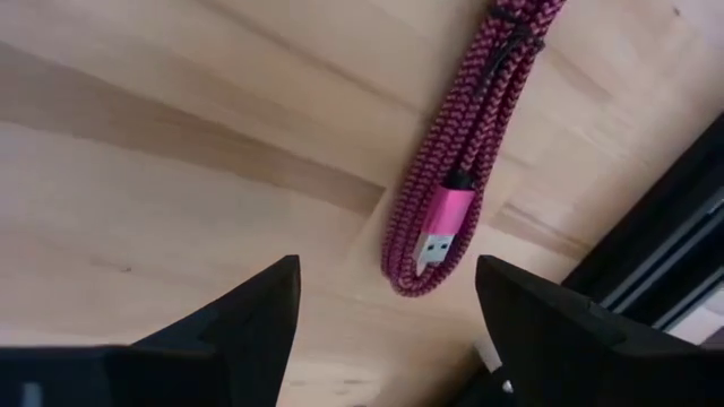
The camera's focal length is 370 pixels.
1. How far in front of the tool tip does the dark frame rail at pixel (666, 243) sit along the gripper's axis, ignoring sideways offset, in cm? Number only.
5.9
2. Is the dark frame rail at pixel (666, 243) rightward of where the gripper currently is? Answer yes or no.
Yes
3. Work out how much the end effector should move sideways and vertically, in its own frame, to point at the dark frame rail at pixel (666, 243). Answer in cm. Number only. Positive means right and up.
[13.6, -2.1]
